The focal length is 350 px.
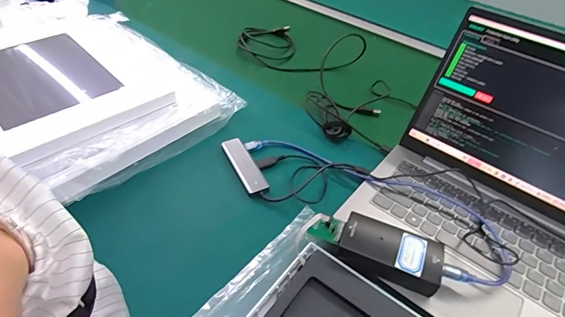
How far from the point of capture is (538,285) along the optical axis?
1.240 feet

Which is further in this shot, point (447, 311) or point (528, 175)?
point (528, 175)

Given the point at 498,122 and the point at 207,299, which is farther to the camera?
the point at 498,122

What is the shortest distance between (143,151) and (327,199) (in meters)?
0.256

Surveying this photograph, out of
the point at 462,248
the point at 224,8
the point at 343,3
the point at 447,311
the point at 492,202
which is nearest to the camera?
the point at 447,311

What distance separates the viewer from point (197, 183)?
46.4cm

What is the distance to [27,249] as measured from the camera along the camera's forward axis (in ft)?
0.428

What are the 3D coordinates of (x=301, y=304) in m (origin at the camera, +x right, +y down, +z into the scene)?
(0.018, 0.139, 0.340)

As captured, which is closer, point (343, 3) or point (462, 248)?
point (462, 248)

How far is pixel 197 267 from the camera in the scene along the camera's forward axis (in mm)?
384

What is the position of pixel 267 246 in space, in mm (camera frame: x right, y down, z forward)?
(-17, 100, 402)

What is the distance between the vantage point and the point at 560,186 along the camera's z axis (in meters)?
0.441

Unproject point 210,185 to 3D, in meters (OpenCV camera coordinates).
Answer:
(-0.094, 0.035, 0.461)

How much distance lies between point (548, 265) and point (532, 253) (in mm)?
19

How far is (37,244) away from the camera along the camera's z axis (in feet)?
0.431

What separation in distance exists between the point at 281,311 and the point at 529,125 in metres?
0.382

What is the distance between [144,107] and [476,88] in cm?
45.3

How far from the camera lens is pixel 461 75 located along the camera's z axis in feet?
1.559

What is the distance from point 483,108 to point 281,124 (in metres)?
0.285

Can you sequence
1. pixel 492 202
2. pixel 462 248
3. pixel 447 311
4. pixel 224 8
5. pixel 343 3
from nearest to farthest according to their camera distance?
1. pixel 447 311
2. pixel 462 248
3. pixel 492 202
4. pixel 224 8
5. pixel 343 3

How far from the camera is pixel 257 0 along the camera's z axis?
984mm

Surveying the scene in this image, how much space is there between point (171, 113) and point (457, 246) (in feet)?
1.324

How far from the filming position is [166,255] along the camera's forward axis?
0.394 metres
